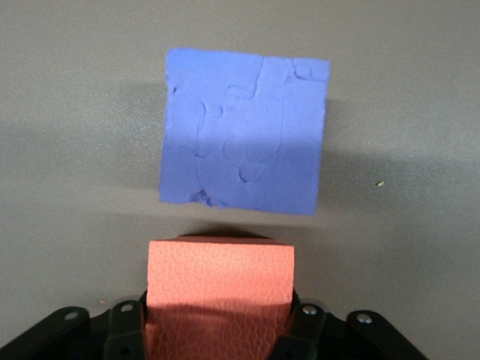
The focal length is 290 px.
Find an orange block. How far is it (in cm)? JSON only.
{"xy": [219, 295], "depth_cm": 11.3}
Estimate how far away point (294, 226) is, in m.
0.17
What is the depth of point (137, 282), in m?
0.18
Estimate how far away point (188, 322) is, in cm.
11.3
